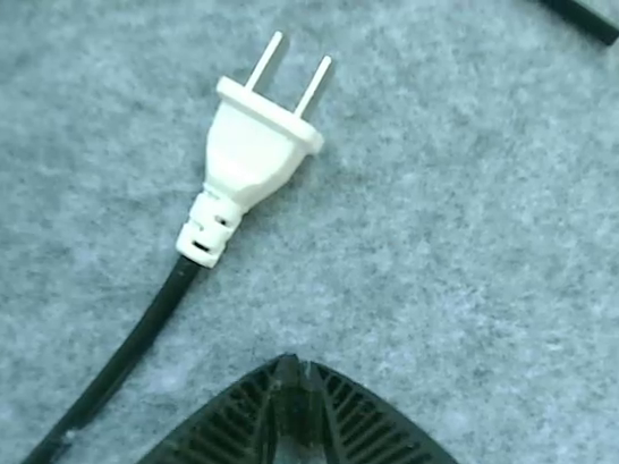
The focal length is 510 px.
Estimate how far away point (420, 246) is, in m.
0.122
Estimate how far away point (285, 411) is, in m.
0.108
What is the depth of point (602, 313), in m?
0.123
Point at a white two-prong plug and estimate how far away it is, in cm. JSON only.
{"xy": [260, 141], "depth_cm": 11.0}
